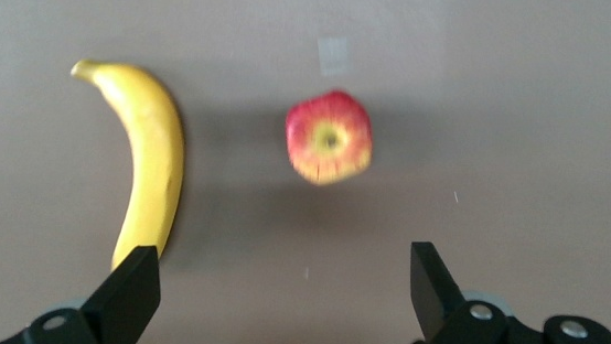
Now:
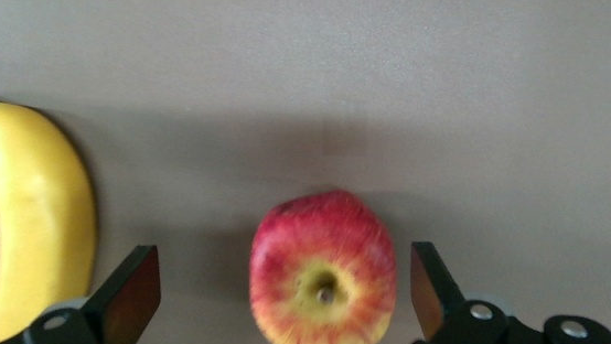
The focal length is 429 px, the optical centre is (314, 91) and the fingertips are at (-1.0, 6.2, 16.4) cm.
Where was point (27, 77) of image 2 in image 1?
[126, 47]
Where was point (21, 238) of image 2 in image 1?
[145, 140]
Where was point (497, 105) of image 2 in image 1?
[430, 28]
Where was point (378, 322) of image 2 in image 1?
[362, 155]
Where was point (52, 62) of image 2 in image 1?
[141, 34]
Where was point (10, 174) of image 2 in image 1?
[131, 104]
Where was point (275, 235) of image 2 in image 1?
[298, 115]
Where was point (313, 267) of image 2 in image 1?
[322, 128]
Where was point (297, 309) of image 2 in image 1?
[315, 152]
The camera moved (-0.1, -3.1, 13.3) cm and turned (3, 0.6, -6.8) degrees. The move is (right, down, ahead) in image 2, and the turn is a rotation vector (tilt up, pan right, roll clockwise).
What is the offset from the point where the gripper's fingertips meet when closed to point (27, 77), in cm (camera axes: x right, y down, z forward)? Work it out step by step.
In image 1: (126, 47)
Lens distortion: small
With the camera's turn undone = (126, 47) rotated by (-3, -0.6, 6.8) degrees = (127, 47)
Disparity in x = 127 - 27 = 100 px
Pixels from centre = 127 - 314 = -187 px
Depth = (focal length * move right - pixels from centre * move ahead) / disparity = (429 * (-0.1) - (-187) * 13.3) / 100 = (-42.9 - (-2487.1)) / 100 = 2444.2 / 100 = 24.4 cm
Right of the camera: about -16.5 cm
Down from the camera: about -0.8 cm
Offset = (right, down, depth) - fingertips = (-16.5, -0.8, 24.4) - (-1.0, 6.2, 16.4) = (-15.5, -7.0, 8.0) cm
Between the fingers? no
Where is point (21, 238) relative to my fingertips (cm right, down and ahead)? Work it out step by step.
In image 1: (145, 140)
Lens distortion: small
With the camera's turn undone = (145, 140) rotated by (-3, -0.6, 6.8) degrees = (133, 142)
Disparity in x = 133 - 21 = 112 px
Pixels from centre = 133 - 314 = -181 px
Depth = (focal length * move right - pixels from centre * move ahead) / disparity = (429 * (-0.1) - (-181) * 13.3) / 112 = (-42.9 - (-2407.3)) / 112 = 2364.4 / 112 = 21.1 cm
Right of the camera: about -14.6 cm
Down from the camera: about 7.4 cm
Offset = (right, down, depth) - fingertips = (-14.6, 7.4, 21.1) - (-1.0, 6.2, 16.4) = (-13.6, 1.2, 4.7) cm
Between the fingers? no
